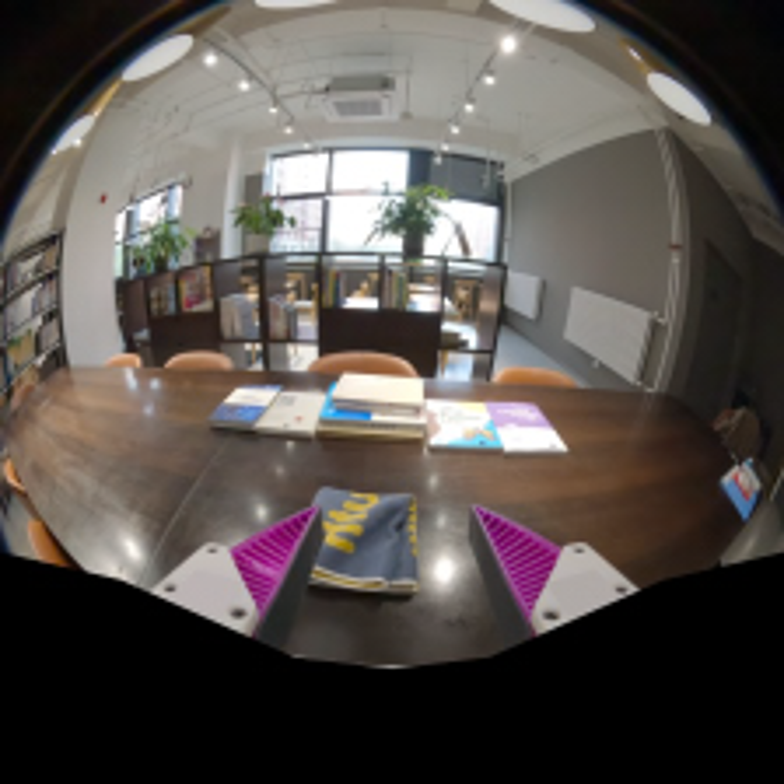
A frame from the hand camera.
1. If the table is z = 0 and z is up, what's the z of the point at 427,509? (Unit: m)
About 0.000 meters
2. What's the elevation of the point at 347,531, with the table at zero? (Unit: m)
About 0.061 meters
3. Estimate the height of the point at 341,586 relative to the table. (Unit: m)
About 0.015 meters
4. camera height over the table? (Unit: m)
About 0.430 meters
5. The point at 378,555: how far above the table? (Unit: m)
About 0.029 meters
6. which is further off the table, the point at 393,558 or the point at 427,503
The point at 393,558
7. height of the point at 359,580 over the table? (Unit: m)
About 0.021 meters
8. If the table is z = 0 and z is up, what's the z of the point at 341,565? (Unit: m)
About 0.025 meters
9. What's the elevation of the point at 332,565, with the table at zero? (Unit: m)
About 0.027 meters
